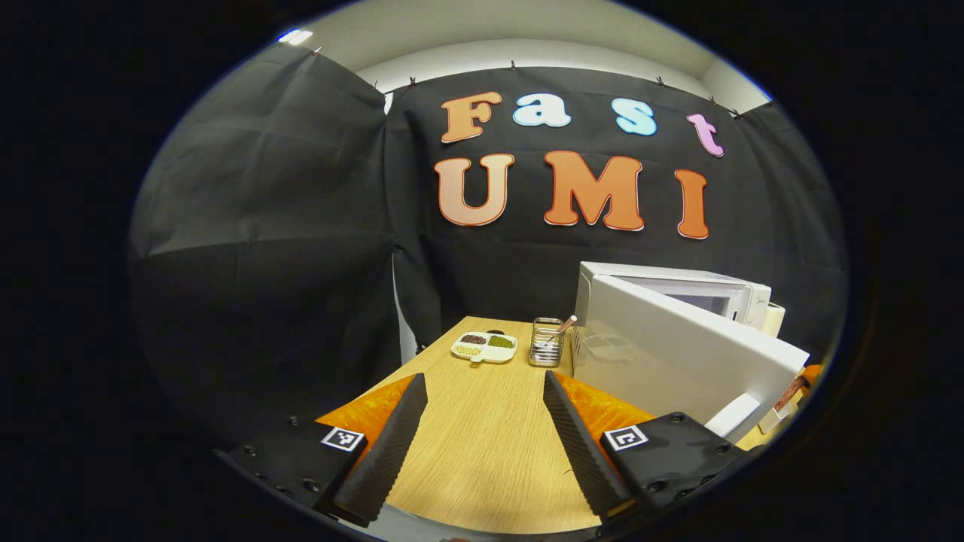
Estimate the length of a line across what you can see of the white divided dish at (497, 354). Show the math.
True size ≈ 16.5 cm
Edge pixels: (451, 346), (517, 348)
Apparent size = √((517 − 451)² + (348 − 346)²) = 66 px
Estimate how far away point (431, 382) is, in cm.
41.6
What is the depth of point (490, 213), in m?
0.841
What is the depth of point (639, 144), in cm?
63.7
